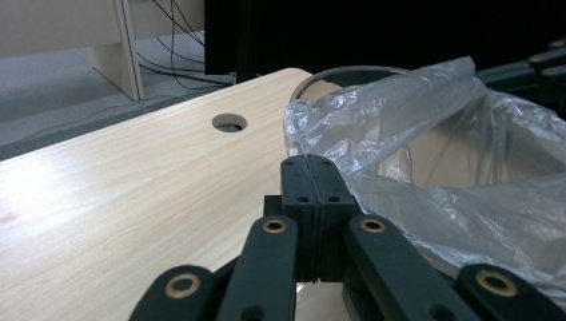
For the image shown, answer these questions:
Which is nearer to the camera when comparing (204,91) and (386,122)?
(386,122)

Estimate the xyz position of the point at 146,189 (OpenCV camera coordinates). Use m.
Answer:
(-0.138, 0.030, 0.294)

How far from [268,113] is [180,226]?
236mm

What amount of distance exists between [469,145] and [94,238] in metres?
0.301

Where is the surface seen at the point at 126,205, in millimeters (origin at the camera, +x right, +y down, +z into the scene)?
(-149, 43, 275)

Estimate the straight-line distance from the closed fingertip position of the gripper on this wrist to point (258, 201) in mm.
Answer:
196

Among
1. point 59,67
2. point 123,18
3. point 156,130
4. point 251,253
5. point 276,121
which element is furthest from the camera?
point 59,67

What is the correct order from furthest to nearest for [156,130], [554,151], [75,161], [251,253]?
[156,130] > [75,161] > [554,151] > [251,253]

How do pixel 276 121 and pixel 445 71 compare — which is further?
pixel 276 121

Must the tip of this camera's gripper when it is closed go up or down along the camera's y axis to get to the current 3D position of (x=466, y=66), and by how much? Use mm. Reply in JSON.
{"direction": "up", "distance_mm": 70}

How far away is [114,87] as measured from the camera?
5.555ft

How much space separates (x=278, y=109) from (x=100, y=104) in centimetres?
146.2

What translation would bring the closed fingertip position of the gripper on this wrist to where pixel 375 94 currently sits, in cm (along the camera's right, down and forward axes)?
(4.8, -4.8, 6.7)

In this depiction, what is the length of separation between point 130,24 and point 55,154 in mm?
1294

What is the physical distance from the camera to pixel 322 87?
8.18 inches

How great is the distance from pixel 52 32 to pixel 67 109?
1.423 feet

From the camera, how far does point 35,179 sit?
0.284 meters

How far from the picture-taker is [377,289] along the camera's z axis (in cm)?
5.6

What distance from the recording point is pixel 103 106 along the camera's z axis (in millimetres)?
1533

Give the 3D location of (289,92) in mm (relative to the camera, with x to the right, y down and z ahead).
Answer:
(13, -118, 507)

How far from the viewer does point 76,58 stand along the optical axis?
1909 mm

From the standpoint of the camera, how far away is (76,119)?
4.616 feet

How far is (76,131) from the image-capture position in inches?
52.73

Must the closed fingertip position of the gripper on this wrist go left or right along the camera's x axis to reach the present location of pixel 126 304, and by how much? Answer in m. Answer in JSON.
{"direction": "left", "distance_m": 0.124}

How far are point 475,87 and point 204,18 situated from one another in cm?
144.3

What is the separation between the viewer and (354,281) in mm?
72

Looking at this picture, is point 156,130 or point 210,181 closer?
point 210,181
